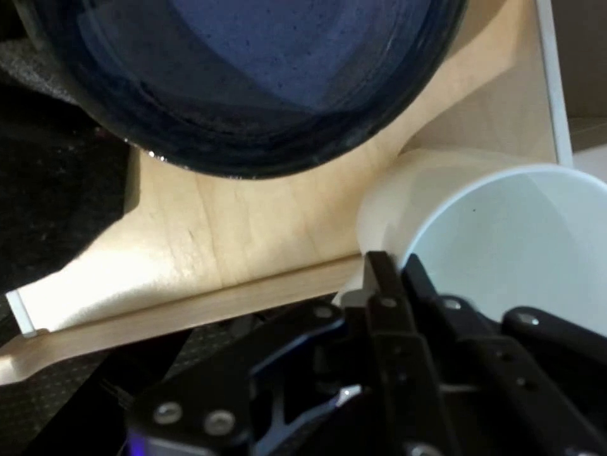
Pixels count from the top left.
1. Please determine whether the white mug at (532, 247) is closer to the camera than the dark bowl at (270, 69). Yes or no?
Yes
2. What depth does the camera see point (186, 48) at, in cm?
It's roughly 24.3 centimetres from the lens.
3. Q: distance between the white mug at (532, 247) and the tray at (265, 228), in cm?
I get 14.9 centimetres.
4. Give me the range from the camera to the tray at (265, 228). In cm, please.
28.5 centimetres or so.
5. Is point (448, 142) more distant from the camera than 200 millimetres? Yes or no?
Yes
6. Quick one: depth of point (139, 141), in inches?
Point (139, 141) sits about 8.1 inches away.
